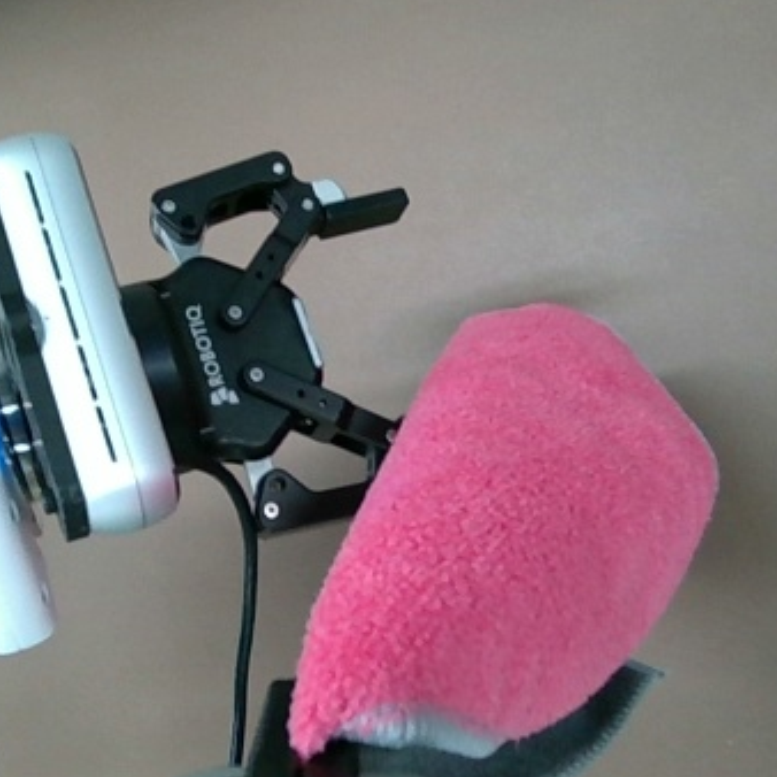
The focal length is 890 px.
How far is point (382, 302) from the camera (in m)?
0.575
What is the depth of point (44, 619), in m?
0.312
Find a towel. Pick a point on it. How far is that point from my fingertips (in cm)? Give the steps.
Where the fingertips would meet: pixel (319, 736), depth ≈ 16.4 cm
Towel: pixel (522, 527), depth ≈ 16.6 cm
Ahead = object depth - fingertip depth = 16.6 - 16.4 = 0.2 cm
Right of the fingertips ≈ 3.8 cm
Down from the fingertips ≈ -3.8 cm
Total distance = √(ahead² + right² + down²) = √(0.2² + 3.8² + (-3.8)²) = 5.4 cm
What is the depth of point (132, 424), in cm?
29.9
